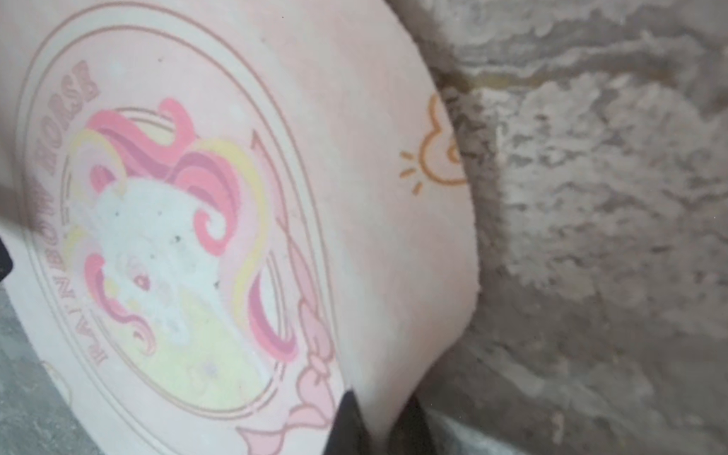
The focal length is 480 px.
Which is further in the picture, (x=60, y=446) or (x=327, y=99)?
(x=60, y=446)

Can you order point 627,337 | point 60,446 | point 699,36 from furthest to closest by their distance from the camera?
point 60,446
point 627,337
point 699,36

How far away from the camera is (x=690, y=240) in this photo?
0.070 metres

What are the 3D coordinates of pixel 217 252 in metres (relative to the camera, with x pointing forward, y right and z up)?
(0.113, -0.034, -0.004)

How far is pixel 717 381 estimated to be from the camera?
0.076 metres

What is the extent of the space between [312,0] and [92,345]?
0.126 m

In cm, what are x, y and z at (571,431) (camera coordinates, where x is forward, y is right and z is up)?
(9.3, 3.8, -3.4)

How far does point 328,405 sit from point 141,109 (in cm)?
7.4

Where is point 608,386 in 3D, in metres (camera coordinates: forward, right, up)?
(0.086, 0.042, -0.025)

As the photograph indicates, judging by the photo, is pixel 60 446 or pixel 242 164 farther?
pixel 60 446

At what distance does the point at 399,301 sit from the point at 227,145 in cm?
4.6

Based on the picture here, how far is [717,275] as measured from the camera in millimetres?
70

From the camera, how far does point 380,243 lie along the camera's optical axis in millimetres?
89

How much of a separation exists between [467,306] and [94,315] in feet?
0.377

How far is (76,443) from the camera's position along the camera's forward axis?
199 mm

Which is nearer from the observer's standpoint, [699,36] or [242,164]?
[699,36]

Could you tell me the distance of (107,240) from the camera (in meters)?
0.133

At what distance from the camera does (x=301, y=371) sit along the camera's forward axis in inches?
4.43

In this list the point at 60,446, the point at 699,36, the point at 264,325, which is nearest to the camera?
the point at 699,36

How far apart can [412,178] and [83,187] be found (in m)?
0.096

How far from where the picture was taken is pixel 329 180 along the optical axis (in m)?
0.089

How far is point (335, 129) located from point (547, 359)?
5.5cm

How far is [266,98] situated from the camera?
8.9cm
